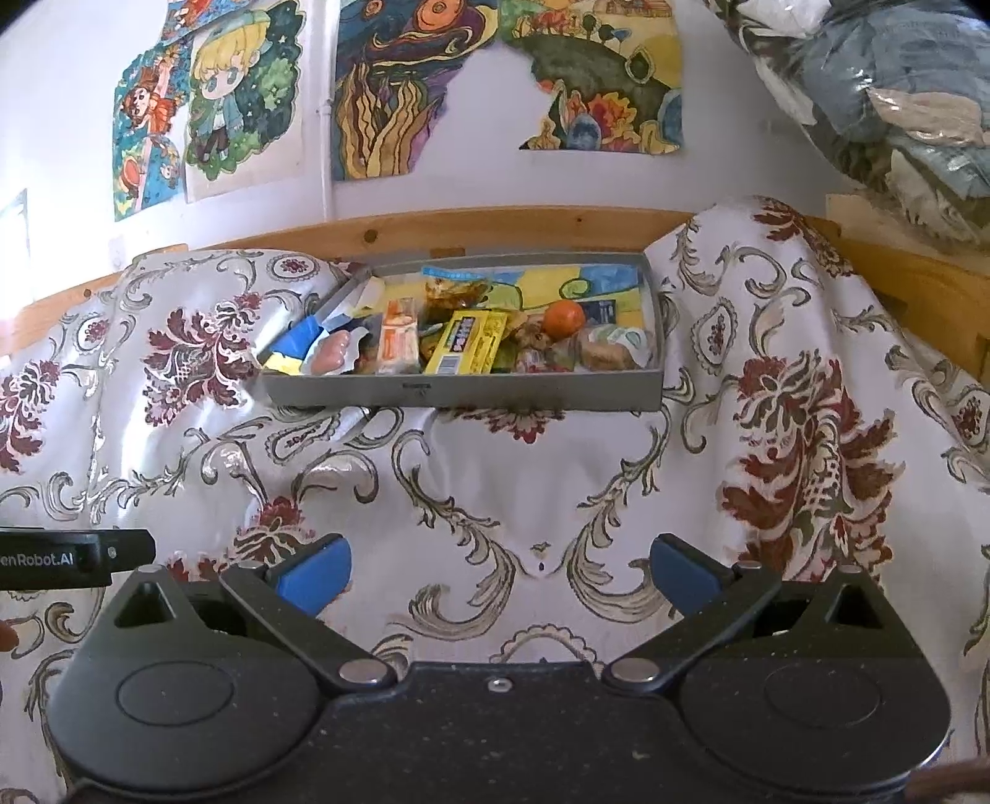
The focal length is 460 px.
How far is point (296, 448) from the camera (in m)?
0.335
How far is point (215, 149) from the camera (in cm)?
58.8
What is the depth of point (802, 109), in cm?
35.2
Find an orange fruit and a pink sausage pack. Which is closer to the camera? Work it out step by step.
Orange fruit: pixel (563, 319), depth: about 37.9 cm
Pink sausage pack: pixel (331, 353), depth: about 42.1 cm
Compare the depths: 37.9 < 42.1
Answer: orange fruit
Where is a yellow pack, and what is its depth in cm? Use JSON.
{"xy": [465, 342], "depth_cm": 38.2}
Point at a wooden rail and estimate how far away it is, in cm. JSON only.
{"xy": [495, 225], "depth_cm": 57.0}
